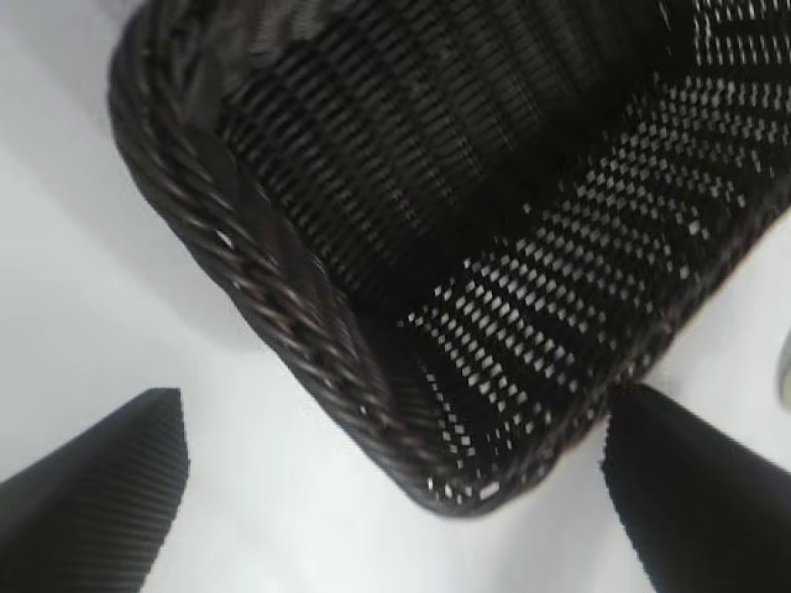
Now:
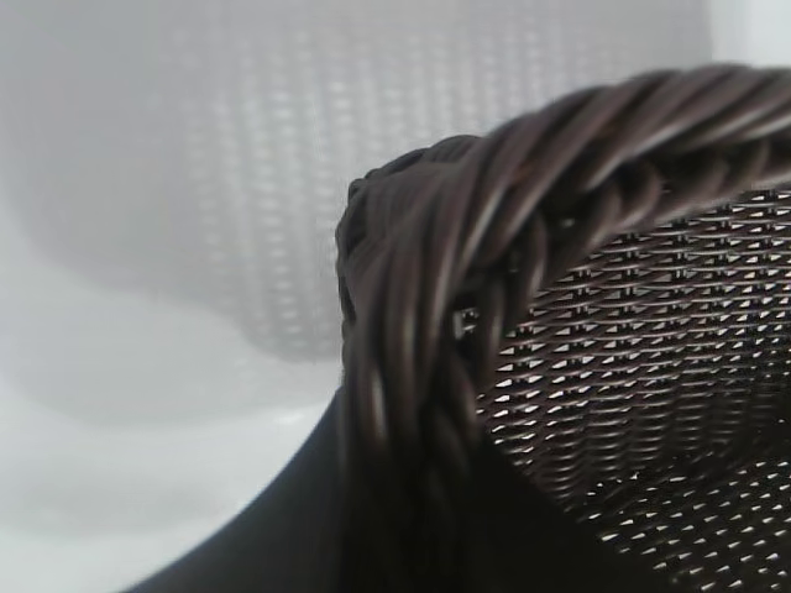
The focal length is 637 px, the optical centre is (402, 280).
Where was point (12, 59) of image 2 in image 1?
out of view
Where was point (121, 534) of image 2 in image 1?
[103, 371]
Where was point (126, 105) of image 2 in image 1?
out of view
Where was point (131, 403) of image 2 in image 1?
[140, 247]
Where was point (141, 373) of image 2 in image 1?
[154, 222]
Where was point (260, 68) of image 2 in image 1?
out of view
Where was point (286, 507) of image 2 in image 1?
on the gripper
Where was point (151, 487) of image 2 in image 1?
[140, 332]
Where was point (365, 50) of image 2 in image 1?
out of view
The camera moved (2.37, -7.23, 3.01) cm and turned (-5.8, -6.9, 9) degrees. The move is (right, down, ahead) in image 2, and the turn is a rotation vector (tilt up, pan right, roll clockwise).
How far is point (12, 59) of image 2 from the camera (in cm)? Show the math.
In image 1: out of view, so can't triangulate
Depth ≈ 20.8 cm
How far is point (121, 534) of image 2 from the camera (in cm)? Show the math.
In image 1: (103, 371)
Lens distortion: small
Without the rotation = (103, 371) rotated by (5.8, 6.9, -9) degrees = (206, 341)
Disparity in y = 341 − 534 = -193 px
Pixels from centre = 341 − 280 = 61 px
Depth = (focal length × move down − pixels from centre × move ahead) / disparity = (637 × (-7.23) − 61 × 3.01) / (-193) = (-4605.51 − 183.61) / (-193) = -4789.12 / (-193) = 24.8 cm
